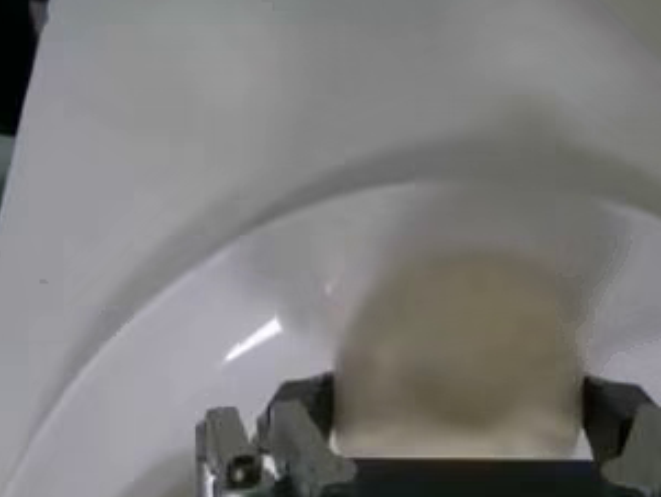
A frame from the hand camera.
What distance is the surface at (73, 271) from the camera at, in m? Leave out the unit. 0.278
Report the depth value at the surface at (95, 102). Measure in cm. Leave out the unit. 28.5
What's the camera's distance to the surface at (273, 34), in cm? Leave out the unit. 27.9
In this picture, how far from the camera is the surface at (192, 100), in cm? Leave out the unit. 28.0
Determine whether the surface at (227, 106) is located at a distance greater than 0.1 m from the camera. yes
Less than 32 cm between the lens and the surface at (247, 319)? yes
